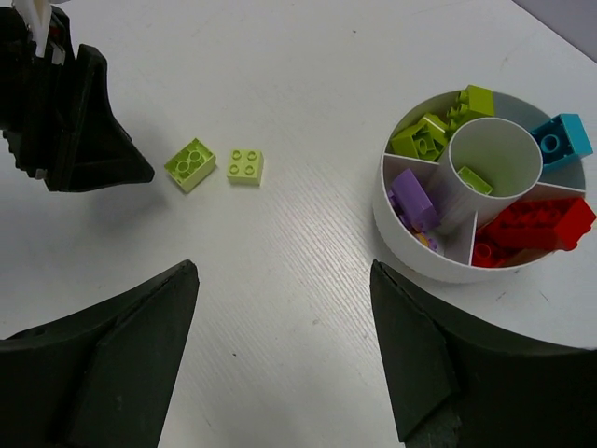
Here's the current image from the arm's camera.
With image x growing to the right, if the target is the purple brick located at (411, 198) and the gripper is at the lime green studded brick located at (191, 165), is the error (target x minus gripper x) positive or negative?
Positive.
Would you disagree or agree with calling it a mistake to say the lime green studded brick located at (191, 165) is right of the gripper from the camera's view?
Agree.
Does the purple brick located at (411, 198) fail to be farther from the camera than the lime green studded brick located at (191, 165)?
Yes.
